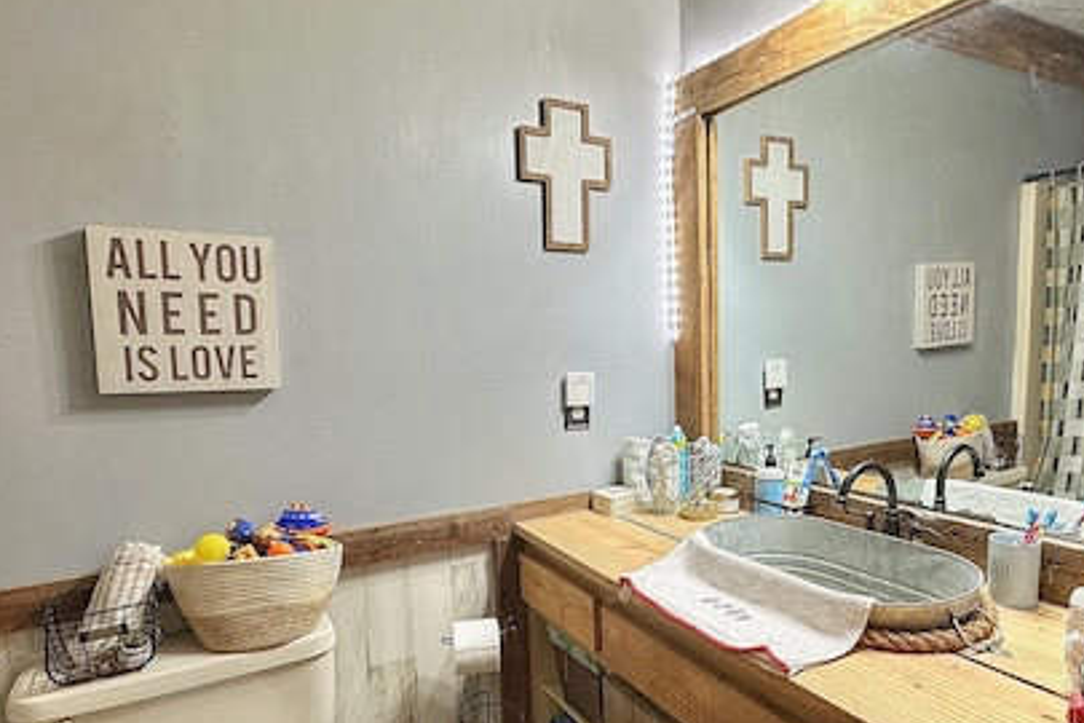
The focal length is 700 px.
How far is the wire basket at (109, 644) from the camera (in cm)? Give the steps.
Opposite edges: (42, 636), (161, 636)
Actual size ≈ 20.9 cm
Size in the image = 161 - 42 = 119 px
Depth = focal length * actual size / size in the image = 700 * 20.9 / 119 = 122.9 cm
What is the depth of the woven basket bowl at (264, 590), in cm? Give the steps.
Opposite edges: (166, 583), (343, 557)
Actual size ≈ 32.9 cm
Size in the image = sqrt((343 - 166)^2 + (583 - 557)^2) = 179 px
Depth = focal length * actual size / size in the image = 700 * 32.9 / 179 = 128.7 cm
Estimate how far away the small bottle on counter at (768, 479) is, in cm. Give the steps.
Opposite edges: (769, 443), (767, 513)
Actual size ≈ 17.3 cm
Size in the image = sqrt((769 - 767)^2 + (513 - 443)^2) = 70 px
Depth = focal length * actual size / size in the image = 700 * 17.3 / 70 = 173.0 cm
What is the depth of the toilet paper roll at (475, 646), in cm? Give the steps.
Opposite edges: (475, 618), (475, 675)
Actual size ≈ 12.9 cm
Size in the image = 675 - 618 = 57 px
Depth = focal length * actual size / size in the image = 700 * 12.9 / 57 = 158.4 cm
